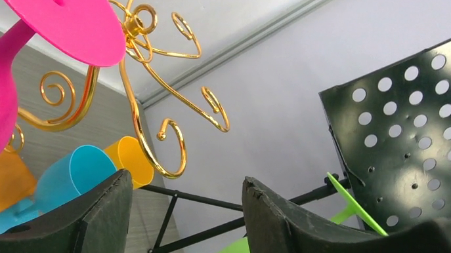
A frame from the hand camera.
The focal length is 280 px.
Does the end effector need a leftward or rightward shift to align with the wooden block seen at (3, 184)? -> I'm going with left.
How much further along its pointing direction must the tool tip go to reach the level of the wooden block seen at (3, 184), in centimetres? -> About 13.5 cm along the axis.
